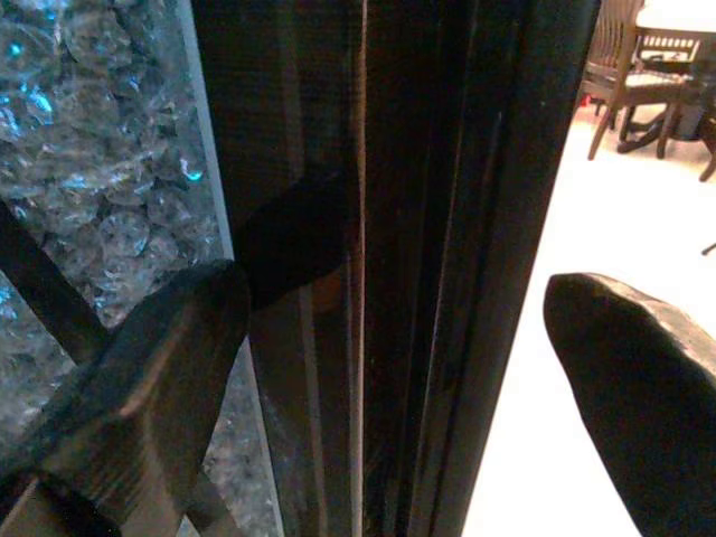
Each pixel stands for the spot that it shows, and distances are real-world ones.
**Question:** I'd like to know the distance between the spot at pixel (76,154) and the spot at pixel (167,38). No need to be exact.
**Answer:** about 0.03 m

**Question:** What is the depth value of the spot at pixel (76,154)? No need to be exact.
**Answer:** about 0.08 m

**Question:** Of the two, the spot at pixel (290,261) and the spot at pixel (690,490), which is closest to the camera?
**Answer:** the spot at pixel (690,490)

**Question:** Depth reading at the spot at pixel (145,128)? No need to be exact.
**Answer:** about 0.09 m

**Question:** Range to the spot at pixel (479,173)? No need to be exact.
**Answer:** about 0.09 m

**Question:** How far is the spot at pixel (213,18) from where the picture was taken? No need to be exact.
**Answer:** about 0.07 m

**Question:** what is distance between the spot at pixel (145,128) and the spot at pixel (690,490)
No need to be exact.
**Answer:** about 0.11 m

